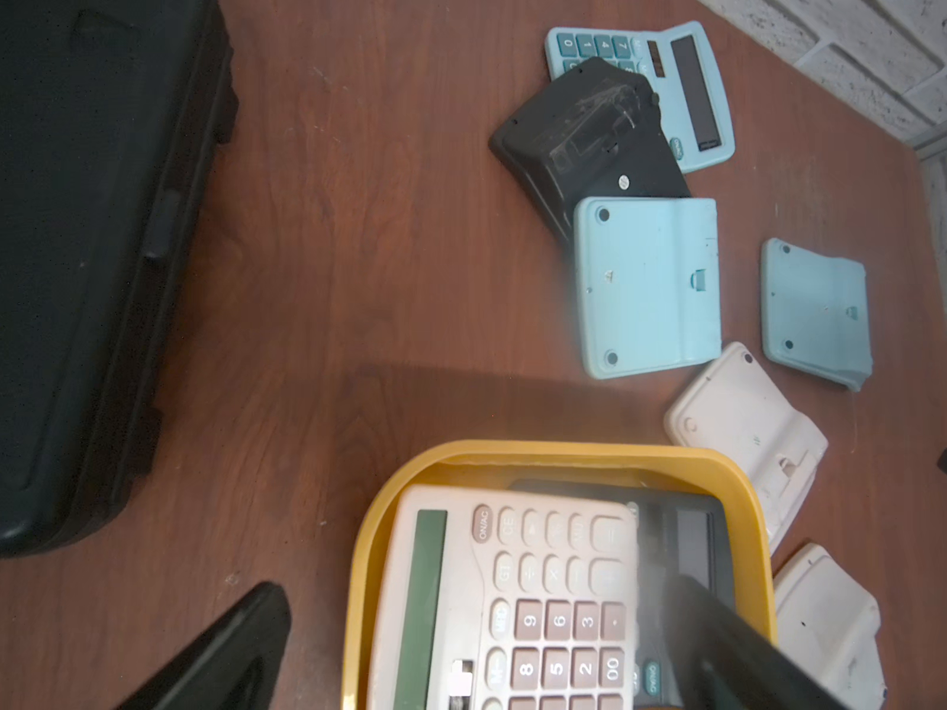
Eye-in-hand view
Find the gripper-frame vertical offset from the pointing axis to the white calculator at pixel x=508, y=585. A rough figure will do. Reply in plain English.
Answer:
In the end effector's frame, the vertical correction needed to align with the white calculator at pixel x=508, y=585 is 0.09 m down.
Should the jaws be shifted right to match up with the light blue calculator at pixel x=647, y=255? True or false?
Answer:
True
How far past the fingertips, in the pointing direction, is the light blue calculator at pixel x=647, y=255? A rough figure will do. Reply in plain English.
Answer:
Only counting the approach direction, the light blue calculator at pixel x=647, y=255 is forward of the fingertip plane by 0.23 m.
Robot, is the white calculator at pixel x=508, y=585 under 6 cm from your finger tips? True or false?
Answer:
False
